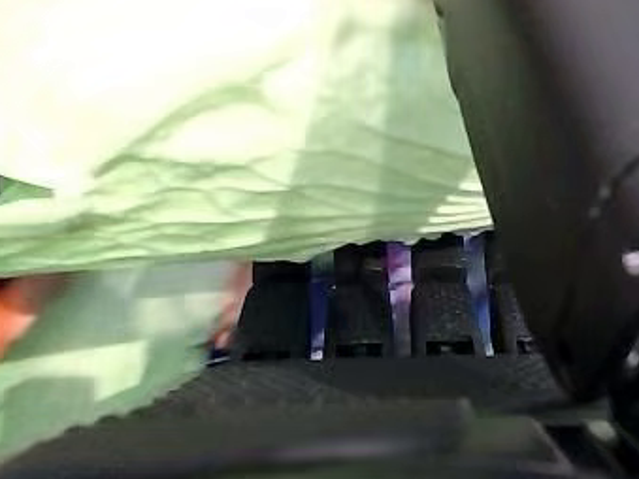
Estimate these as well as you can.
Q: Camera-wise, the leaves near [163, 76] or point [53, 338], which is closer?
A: The leaves near [163, 76]
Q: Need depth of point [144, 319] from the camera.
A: About 347 mm
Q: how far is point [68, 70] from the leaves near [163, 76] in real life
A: About 19 mm
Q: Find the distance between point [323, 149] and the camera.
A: About 121 mm
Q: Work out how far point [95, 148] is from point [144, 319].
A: About 237 mm
